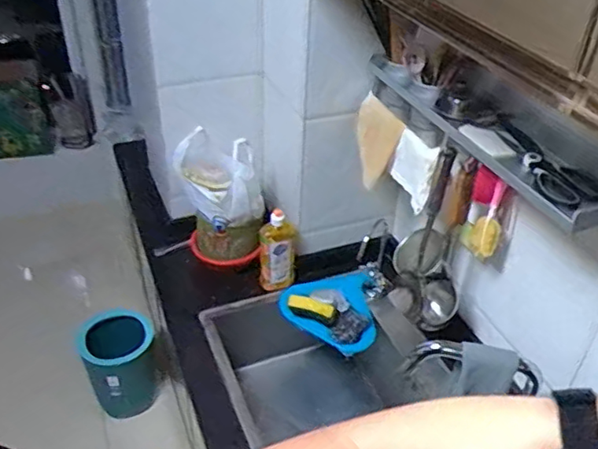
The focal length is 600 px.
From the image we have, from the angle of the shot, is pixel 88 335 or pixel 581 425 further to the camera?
pixel 88 335

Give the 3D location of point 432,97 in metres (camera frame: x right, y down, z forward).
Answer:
(0.239, -0.227, 1.072)

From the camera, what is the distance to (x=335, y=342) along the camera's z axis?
1.291 meters

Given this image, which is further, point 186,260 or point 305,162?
point 186,260

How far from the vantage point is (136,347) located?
74.27 inches

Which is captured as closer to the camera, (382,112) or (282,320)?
(382,112)

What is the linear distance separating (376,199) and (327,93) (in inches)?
12.10

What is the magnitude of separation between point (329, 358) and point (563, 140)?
32.76 inches

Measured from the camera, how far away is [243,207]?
1329mm

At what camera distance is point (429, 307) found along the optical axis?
117.8cm

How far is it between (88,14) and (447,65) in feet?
5.371

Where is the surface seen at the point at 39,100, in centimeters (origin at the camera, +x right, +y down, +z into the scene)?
(-106.8, -51.1, 246.8)

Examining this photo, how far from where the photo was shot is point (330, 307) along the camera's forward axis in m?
1.298

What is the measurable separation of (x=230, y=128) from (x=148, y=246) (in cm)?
37.0

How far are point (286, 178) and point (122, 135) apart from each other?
31.67 inches

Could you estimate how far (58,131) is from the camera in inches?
98.35

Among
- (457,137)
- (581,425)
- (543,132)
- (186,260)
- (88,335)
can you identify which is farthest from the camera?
(88,335)

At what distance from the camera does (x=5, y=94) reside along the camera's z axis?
2.417 metres

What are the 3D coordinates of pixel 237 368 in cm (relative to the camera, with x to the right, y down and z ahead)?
(-15.0, 34.8, 145.2)

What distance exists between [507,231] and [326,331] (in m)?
0.433

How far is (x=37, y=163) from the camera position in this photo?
8.484ft

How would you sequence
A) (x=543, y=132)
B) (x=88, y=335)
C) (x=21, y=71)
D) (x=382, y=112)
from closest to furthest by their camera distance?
(x=543, y=132)
(x=382, y=112)
(x=88, y=335)
(x=21, y=71)

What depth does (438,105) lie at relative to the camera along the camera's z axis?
3.489 feet
